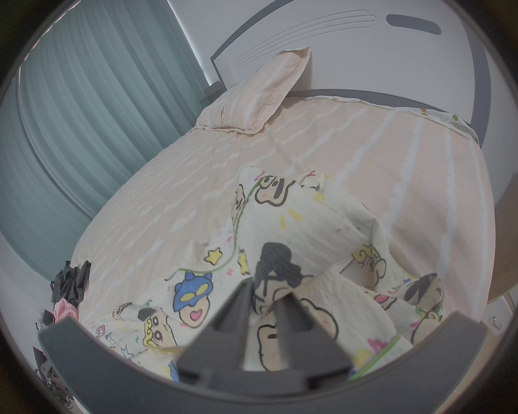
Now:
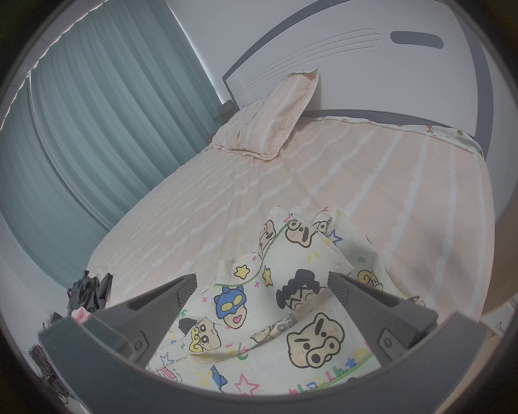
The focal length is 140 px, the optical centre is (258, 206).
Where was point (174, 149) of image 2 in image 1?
[159, 132]
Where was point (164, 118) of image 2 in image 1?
[148, 100]
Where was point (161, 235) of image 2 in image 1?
[137, 217]
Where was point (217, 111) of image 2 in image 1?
[204, 93]
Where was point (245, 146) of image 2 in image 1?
[228, 122]
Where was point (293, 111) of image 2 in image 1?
[281, 87]
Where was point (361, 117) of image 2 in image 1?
[353, 97]
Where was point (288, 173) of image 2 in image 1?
[271, 145]
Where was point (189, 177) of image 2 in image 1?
[170, 158]
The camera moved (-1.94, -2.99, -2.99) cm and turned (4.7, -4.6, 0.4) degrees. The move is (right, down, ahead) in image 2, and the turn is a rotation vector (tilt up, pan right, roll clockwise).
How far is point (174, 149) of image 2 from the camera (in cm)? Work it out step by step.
Same point in image 1: (159, 132)
Lens distortion: too large to triangulate
Depth by eye ~ 118.9 cm
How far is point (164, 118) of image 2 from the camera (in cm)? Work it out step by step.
Same point in image 1: (148, 100)
Lens distortion: too large to triangulate
Depth by eye ~ 101.5 cm
